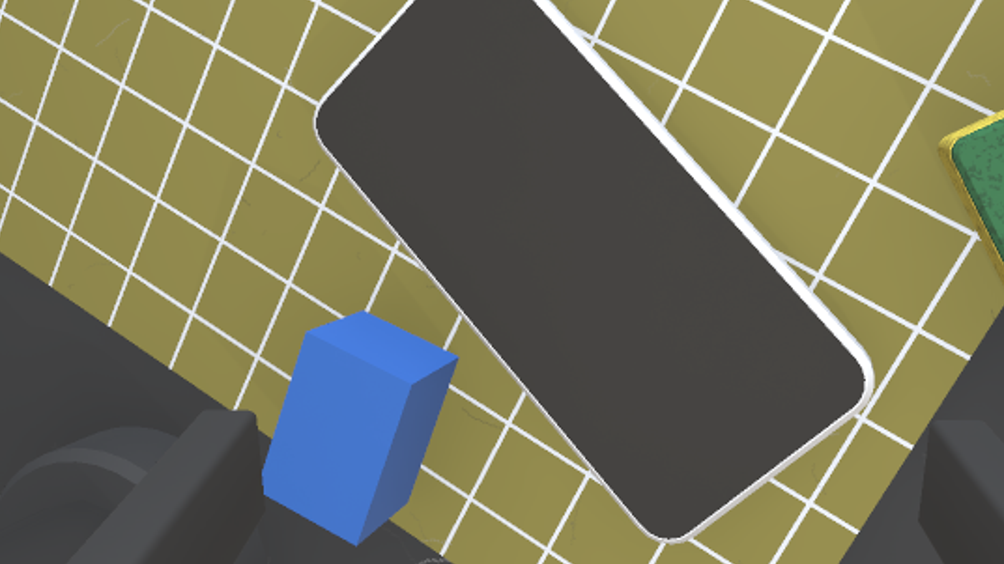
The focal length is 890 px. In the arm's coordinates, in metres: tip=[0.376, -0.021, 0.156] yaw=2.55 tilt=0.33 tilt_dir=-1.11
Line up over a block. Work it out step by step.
Block: at (356, 424)
Where the gripper would land: (707, 318)
Gap right in the picture ≈ -0.084 m
Gap up in the picture ≈ -0.029 m
Picture right, in the arm's axes = (cos(yaw), sin(yaw)) = (cos(2.55), sin(2.55)) = (-0.830, 0.558)
Picture up, in the arm's axes = (-sin(yaw), cos(yaw)) = (-0.558, -0.830)
Move = gap right × picture right + gap up × picture up = -0.084 × (-0.830, 0.558) + (-0.029) × (-0.558, -0.830) = (0.086, -0.023) m
Goal = tip + move = (0.376, -0.021) + (0.086, -0.023) = (0.462, -0.044) m
Distance to move = √(0.086² + (-0.023)²) = 0.089 m
Already lined up (within 0.02 m)? 0.089 ≥ 0.02, so no
